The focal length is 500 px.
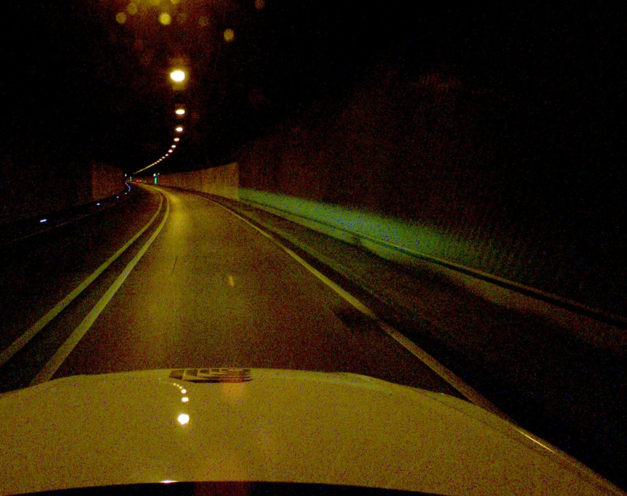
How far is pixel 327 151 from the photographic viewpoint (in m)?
12.9

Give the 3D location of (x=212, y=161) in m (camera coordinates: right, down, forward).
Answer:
(-9.71, -8.26, 48.25)

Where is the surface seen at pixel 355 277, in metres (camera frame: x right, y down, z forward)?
(0.59, 0.43, 7.85)

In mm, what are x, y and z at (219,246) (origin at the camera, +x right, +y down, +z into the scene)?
(-2050, 13, 11113)

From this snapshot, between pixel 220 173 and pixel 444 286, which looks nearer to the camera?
pixel 444 286

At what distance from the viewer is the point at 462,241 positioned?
6751 millimetres

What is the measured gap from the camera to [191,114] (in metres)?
23.5

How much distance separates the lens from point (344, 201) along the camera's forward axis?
37.7ft

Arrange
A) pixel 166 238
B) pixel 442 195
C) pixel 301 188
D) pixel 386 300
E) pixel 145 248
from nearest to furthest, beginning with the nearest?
pixel 386 300
pixel 442 195
pixel 145 248
pixel 166 238
pixel 301 188

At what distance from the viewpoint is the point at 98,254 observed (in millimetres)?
9820

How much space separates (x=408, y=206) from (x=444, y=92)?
1.93m

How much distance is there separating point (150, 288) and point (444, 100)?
4.73 m

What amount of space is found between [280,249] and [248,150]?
59.1ft

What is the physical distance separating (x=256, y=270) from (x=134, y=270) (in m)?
2.07

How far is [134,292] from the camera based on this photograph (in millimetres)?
6557

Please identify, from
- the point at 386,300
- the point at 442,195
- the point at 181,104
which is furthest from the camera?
the point at 181,104

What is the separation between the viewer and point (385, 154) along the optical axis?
30.1 feet

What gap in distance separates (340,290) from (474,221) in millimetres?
1851

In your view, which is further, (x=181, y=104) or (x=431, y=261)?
(x=181, y=104)

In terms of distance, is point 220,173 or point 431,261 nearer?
point 431,261

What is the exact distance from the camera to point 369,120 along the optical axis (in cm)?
978

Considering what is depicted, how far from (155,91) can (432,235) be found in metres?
13.5

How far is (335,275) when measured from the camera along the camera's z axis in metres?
8.33
